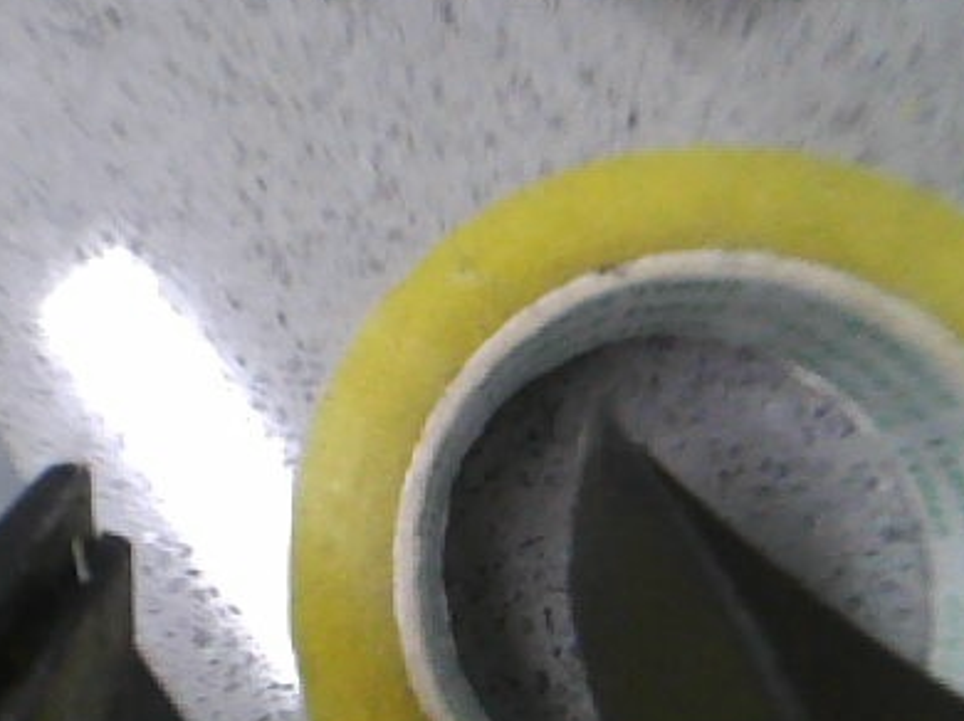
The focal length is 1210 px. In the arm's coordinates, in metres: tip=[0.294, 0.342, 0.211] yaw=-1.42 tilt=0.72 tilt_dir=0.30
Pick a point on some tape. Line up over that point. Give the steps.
Tape: pixel (928, 275)
Spot straight below the gripper: (391, 573)
Offset right in the image ~ 0.070 m
Offset up in the image ~ 0.035 m
Image right, in the arm's axes = (cos(yaw), sin(yaw)) = (cos(-1.42), sin(-1.42)) = (0.150, -0.989)
Image up, in the arm's axes = (-sin(yaw), cos(yaw)) = (0.989, 0.150)
Move = offset right * image right + offset up * image up = 0.070 * (0.150, -0.989) + 0.035 * (0.989, 0.150) = (0.045, -0.064) m
Target = tip + move = (0.294, 0.342) + (0.045, -0.064) = (0.339, 0.278) m
Length of the move = sqrt(0.045**2 + (-0.064)**2) = 0.078 m
Already lined up (within 0.02 m)? 0.078 >= 0.02, so no
